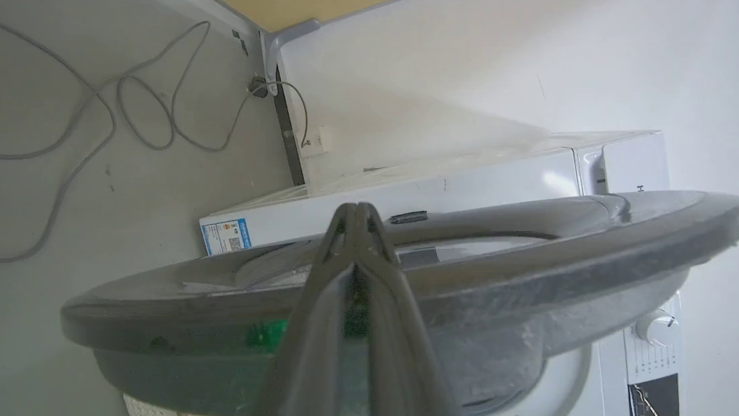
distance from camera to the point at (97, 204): 52 centimetres.
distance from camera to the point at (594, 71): 97 centimetres.
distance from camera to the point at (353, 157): 115 centimetres.
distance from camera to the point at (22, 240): 42 centimetres.
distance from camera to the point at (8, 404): 37 centimetres.
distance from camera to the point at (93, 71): 54 centimetres.
